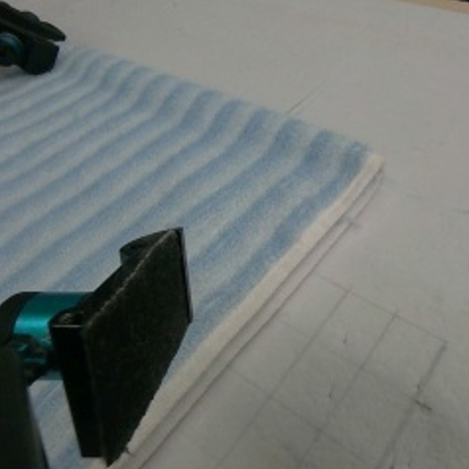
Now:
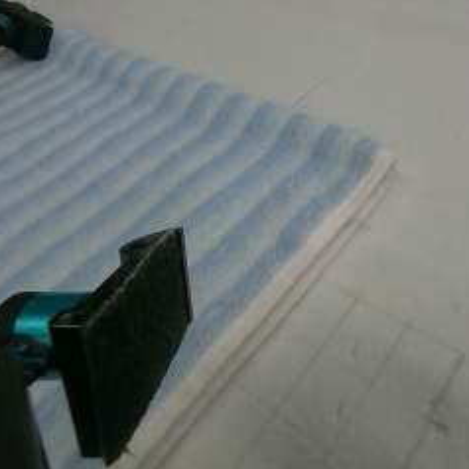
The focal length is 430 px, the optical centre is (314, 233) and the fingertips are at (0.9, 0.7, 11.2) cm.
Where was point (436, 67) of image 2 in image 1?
[422, 78]
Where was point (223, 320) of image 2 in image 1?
[222, 309]
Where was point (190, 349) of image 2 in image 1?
[190, 337]
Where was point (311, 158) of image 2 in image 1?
[305, 161]
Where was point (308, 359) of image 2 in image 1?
[301, 346]
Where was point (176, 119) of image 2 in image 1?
[175, 123]
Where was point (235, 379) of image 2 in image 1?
[233, 364]
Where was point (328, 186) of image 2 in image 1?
[320, 187]
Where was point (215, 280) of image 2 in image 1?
[214, 273]
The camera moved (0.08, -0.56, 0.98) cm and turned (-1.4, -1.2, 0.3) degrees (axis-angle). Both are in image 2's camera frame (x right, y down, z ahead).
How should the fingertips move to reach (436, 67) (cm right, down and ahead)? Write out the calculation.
Same point in image 1: (422, 78)
Lens distortion: small
Without the rotation = (422, 78) rotated by (1.4, 1.2, -0.3) degrees = (432, 65)
Parallax in x = 432 - 436 = -4 px, too small to triangulate
Estimated depth ≈ 24.9 cm
Right of the camera = (x - centre x) × depth / focal length = (436 - 314) × 24.9 / 430 = 7.1 cm
Down from the camera = (y - centre y) × depth / focal length = (67 - 233) × 24.9 / 430 = -9.6 cm
From the fingertips = (right, down, depth) - fingertips = (7.1, -9.6, 24.9) - (0.9, 0.7, 11.2) = (6.2, -10.3, 13.7) cm
Is that point where the fingertips would close? no
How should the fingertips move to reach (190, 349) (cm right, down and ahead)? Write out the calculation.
Same point in image 1: (190, 337)
Lens distortion: small
Without the rotation = (190, 337) rotated by (1.4, 1.2, -0.3) degrees = (201, 326)
Parallax in y = 326 - 349 = -23 px
Pixels from centre = 326 - 233 = 93 px
Depth = (focal length × move down - pixels from centre × move ahead) / parallax = (430 × (-0.56) - 93 × 0.98) / (-23) = (-240.8 - 91.14) / (-23) = -331.94 / (-23) = 14.4 cm
Right of the camera = (x - centre x) × depth / focal length = (190 - 314) × 14.4 / 430 = -4.2 cm
Down from the camera = (y - centre y) × depth / focal length = (349 - 233) × 14.4 / 430 = 3.9 cm
From the fingertips = (right, down, depth) - fingertips = (-4.2, 3.9, 14.4) - (0.9, 0.7, 11.2) = (-5.1, 3.2, 3.2) cm
Is that point where the fingertips would close? no
